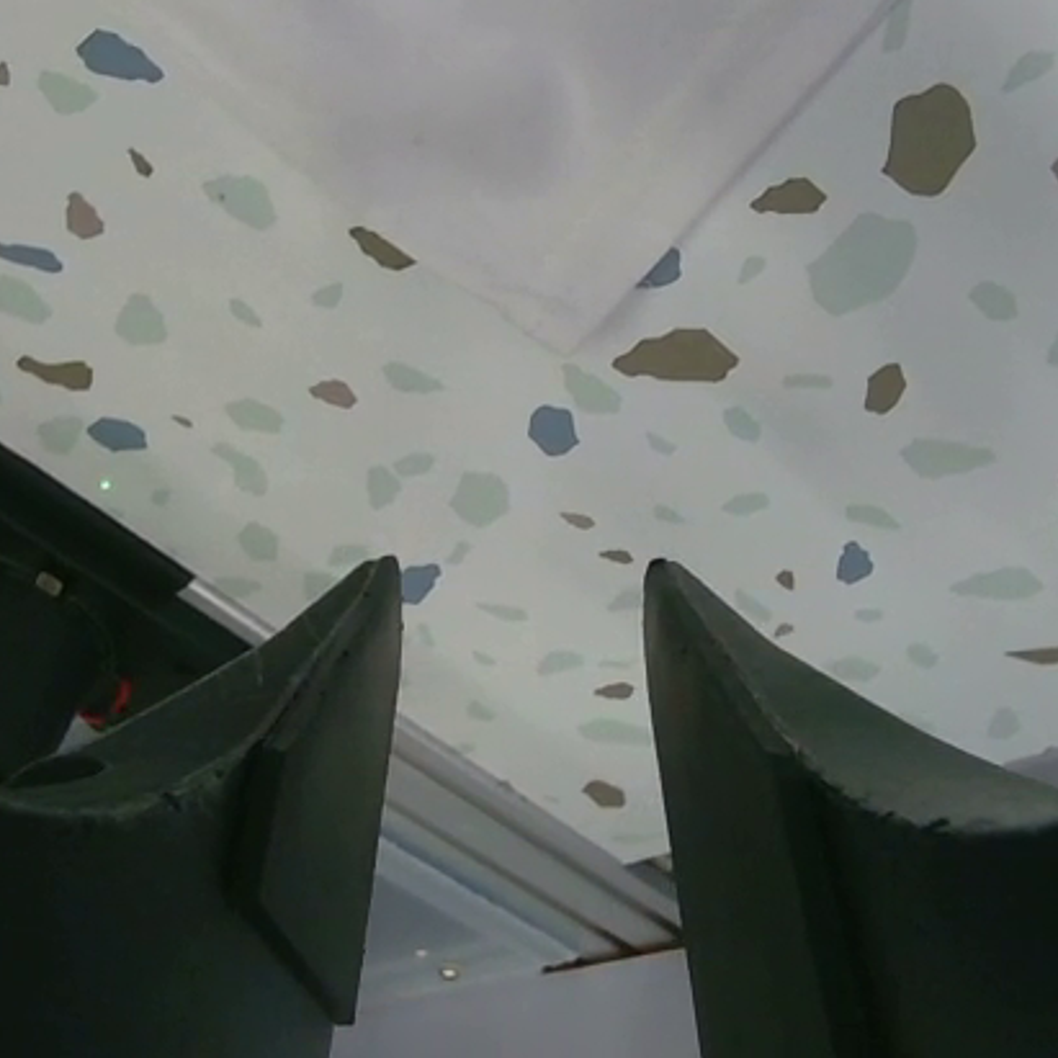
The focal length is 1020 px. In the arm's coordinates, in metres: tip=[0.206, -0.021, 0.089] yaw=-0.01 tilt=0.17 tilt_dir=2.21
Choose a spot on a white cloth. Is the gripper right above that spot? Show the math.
White cloth: at (521, 39)
Going straight down, the gripper lands at: (564, 272)
Offset right in the picture ≈ -0.008 m
Offset up in the picture ≈ 0.048 m
Picture right, in the arm's axes = (cos(yaw), sin(yaw)) = (cos(-0.01), sin(-0.01)) = (1.000, -0.010)
Picture up, in the arm's axes = (-sin(yaw), cos(yaw)) = (0.010, 1.000)
Move = offset right × picture right + offset up × picture up = -0.008 × (1.000, -0.010) + 0.048 × (0.010, 1.000) = (-0.008, 0.048) m
Target = tip + move = (0.206, -0.021) + (-0.008, 0.048) = (0.198, 0.027) m
Distance to move = √((-0.008)² + 0.048²) = 0.049 m
Lined up (within 0.02 m)? 0.049 ≥ 0.02, so no
